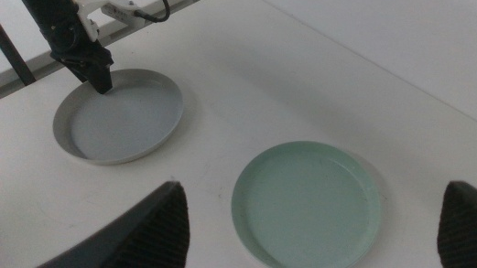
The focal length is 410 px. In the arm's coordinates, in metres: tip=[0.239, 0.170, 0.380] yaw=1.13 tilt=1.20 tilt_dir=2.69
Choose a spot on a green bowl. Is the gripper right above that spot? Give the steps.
Green bowl: pixel (307, 204)
Where the gripper would land: below the image
Error right in the image ≈ 0.018 m
Error up in the image ≈ 0.248 m
Image right, in the arm's axes = (cos(yaw), sin(yaw)) = (cos(1.13), sin(1.13)) = (0.427, 0.904)
Image up, in the arm's axes = (-sin(yaw), cos(yaw)) = (-0.904, 0.427)
Move = error right × image right + error up × image up = 0.018 × (0.427, 0.904) + 0.248 × (-0.904, 0.427) = (-0.217, 0.122) m
New position = tip + move = (0.239, 0.170) + (-0.217, 0.122) = (0.022, 0.292) m
Length of the move = √((-0.217)² + 0.122²) = 0.249 m
Lined up (within 0.02 m)? 0.249 ≥ 0.02, so no
